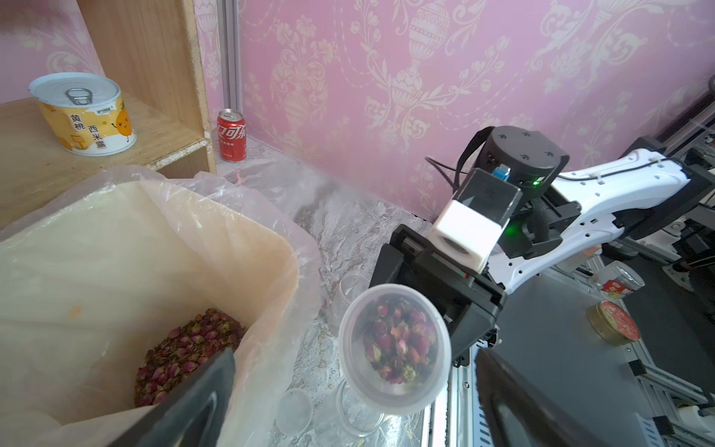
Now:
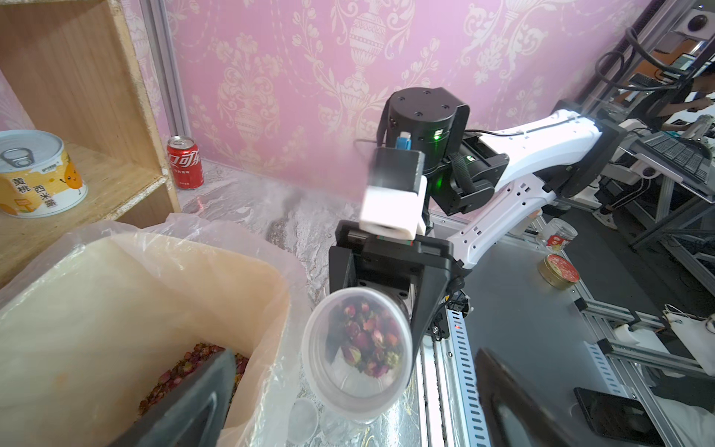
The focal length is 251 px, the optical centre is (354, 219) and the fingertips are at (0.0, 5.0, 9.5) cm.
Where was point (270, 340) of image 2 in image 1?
[269, 318]
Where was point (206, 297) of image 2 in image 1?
[219, 262]
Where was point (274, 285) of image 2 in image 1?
[285, 262]
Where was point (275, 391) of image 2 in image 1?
[263, 373]
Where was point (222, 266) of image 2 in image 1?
[239, 232]
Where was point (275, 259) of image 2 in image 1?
[291, 235]
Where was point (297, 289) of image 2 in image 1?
[308, 272]
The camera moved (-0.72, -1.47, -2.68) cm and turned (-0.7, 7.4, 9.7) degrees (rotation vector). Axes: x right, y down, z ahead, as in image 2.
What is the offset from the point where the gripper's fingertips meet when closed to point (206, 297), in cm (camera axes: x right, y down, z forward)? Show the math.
Same point in image 1: (219, 262)
Lens distortion: small
Corrected for the turn = (219, 262) rotated by (0.7, -7.4, -9.7) degrees = (184, 289)
Parallax in x = 184 - 206 = -22 px
Pixels from centre = 184 - 354 = -170 px
Depth = (focal length * move right - pixels from centre * move ahead) / parallax = (251 * (-0.72) - (-170) * (-2.68)) / (-22) = (-180.72 - 455.6) / (-22) = -636.32 / (-22) = 28.9 cm
Right of the camera: about -17.1 cm
Down from the camera: about 8.5 cm
From the fingertips = (right, down, depth) - fingertips = (-17.1, 8.5, 28.9) - (0.0, 5.0, 9.5) = (-17.1, 3.5, 19.4) cm
Would the fingertips close on that exact spot? no
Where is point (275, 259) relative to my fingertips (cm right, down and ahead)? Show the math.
Same point in image 1: (291, 235)
Lens distortion: small
Corrected for the turn = (291, 235) rotated by (0.7, -7.4, -9.7) degrees = (259, 246)
Parallax in x = 259 - 275 = -16 px
Pixels from centre = 259 - 354 = -95 px
Depth = (focal length * move right - pixels from centre * move ahead) / parallax = (251 * (-0.72) - (-95) * (-2.68)) / (-16) = (-180.72 - 254.6) / (-16) = -435.32 / (-16) = 27.2 cm
Right of the camera: about -8.6 cm
Down from the camera: about 4.0 cm
From the fingertips = (right, down, depth) - fingertips = (-8.6, 4.0, 27.2) - (0.0, 5.0, 9.5) = (-8.6, -1.0, 17.7) cm
Would the fingertips close on that exact spot? no
